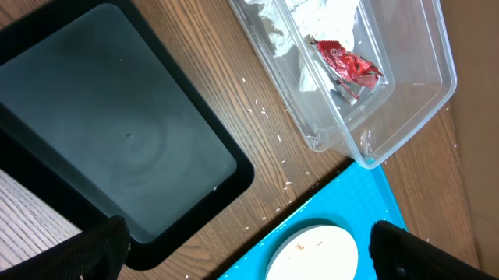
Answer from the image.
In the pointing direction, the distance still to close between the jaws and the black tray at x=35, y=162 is 15.5 centimetres.
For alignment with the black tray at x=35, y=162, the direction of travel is left.
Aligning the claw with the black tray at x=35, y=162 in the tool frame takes 22.6 centimetres left and 6.5 centimetres down.
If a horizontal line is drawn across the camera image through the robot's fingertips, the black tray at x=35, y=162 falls above it.
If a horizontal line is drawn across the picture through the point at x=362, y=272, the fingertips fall above it.
